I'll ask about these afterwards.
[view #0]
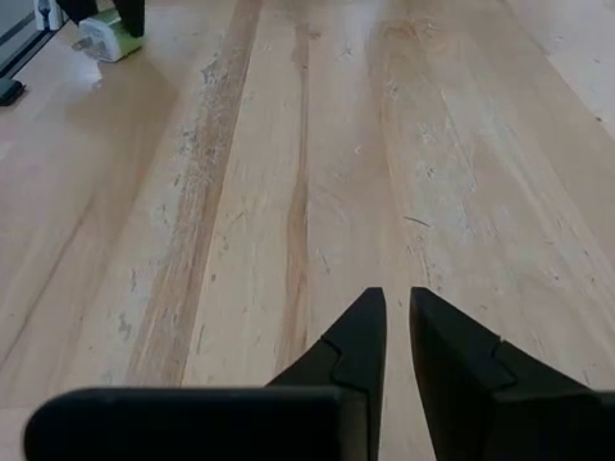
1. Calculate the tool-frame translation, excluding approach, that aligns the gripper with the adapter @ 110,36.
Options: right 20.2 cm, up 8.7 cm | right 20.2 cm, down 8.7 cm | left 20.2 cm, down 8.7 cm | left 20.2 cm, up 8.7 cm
left 20.2 cm, up 8.7 cm
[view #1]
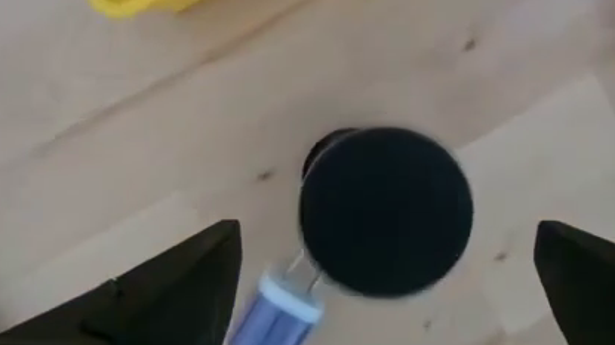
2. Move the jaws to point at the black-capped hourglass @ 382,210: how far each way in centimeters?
Left 0.0 cm, up 0.2 cm.
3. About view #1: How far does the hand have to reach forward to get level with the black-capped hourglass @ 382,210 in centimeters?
0.9 cm.
